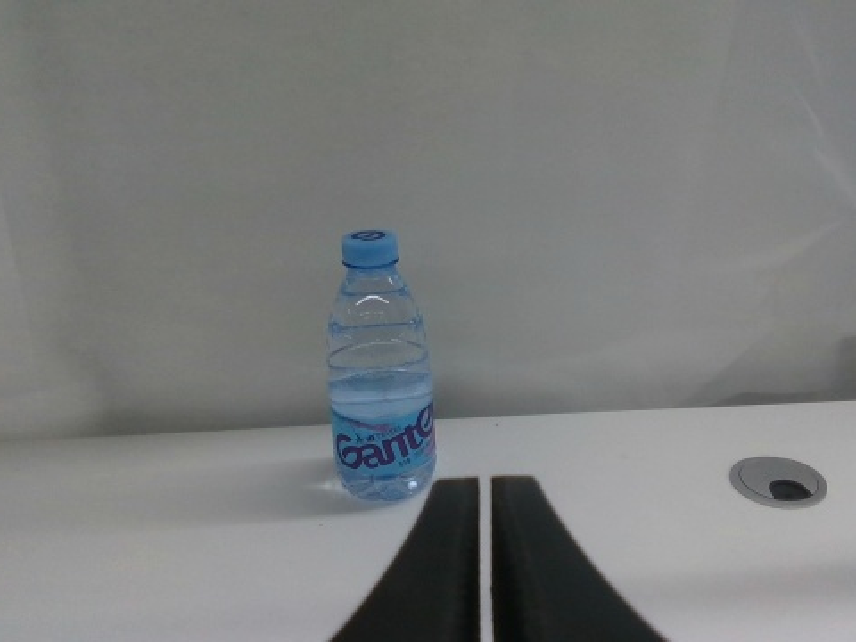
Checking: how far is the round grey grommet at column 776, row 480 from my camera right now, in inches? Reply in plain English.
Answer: 20.1 inches.
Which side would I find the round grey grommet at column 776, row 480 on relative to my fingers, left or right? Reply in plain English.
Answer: Right, judging by the image.
